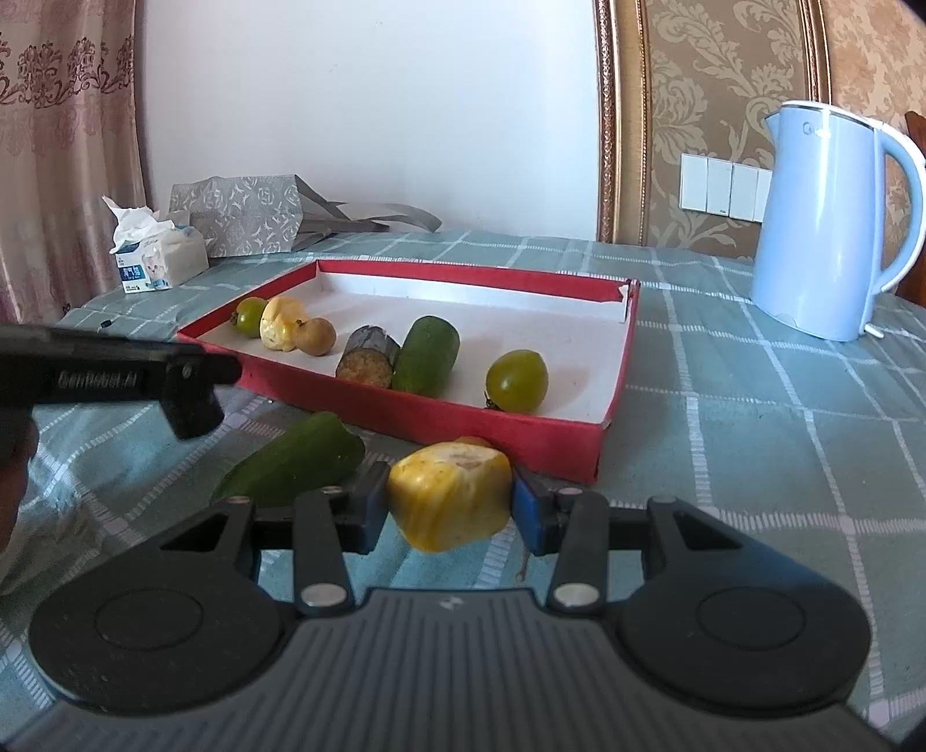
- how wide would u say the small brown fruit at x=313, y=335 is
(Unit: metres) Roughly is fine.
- About 0.03 metres
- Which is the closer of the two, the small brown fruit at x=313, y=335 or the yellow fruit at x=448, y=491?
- The yellow fruit
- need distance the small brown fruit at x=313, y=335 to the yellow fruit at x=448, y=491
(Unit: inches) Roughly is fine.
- About 9 inches
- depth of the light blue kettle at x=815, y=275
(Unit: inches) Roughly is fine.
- About 12 inches
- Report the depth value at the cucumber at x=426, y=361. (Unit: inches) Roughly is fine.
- About 10 inches
